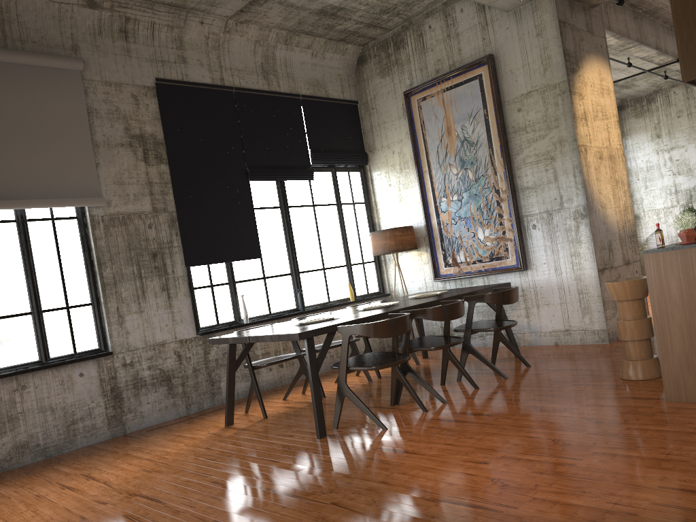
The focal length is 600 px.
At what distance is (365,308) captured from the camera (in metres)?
7.15

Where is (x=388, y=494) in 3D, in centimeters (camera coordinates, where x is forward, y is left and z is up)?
(393, -26, -140)

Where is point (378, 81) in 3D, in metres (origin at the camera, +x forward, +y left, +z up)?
(10.19, -0.52, 3.37)

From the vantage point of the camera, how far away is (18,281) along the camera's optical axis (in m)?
6.64

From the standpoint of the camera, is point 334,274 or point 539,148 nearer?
point 539,148

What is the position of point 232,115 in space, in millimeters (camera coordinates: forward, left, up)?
(8714, 1666, 2390)

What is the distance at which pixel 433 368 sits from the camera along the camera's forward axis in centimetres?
819

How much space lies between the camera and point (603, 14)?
968cm

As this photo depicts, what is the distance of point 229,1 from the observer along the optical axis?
7946 millimetres

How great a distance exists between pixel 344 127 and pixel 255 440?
20.0 feet

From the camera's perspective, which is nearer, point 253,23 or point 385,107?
point 253,23

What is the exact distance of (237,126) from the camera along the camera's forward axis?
345 inches

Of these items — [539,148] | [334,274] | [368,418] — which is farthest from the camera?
[334,274]

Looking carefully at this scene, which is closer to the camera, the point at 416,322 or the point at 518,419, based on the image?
the point at 518,419

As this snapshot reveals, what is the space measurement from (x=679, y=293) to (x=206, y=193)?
5.90 meters

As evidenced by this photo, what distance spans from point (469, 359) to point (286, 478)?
4463mm

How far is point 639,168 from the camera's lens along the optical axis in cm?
1793

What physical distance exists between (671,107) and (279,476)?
1708cm

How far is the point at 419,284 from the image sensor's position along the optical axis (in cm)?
1012

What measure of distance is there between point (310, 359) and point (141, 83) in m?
4.52

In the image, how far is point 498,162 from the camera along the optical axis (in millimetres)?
8698

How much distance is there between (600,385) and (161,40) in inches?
269

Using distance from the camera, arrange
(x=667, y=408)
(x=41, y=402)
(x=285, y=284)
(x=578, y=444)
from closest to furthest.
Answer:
(x=578, y=444) → (x=667, y=408) → (x=41, y=402) → (x=285, y=284)
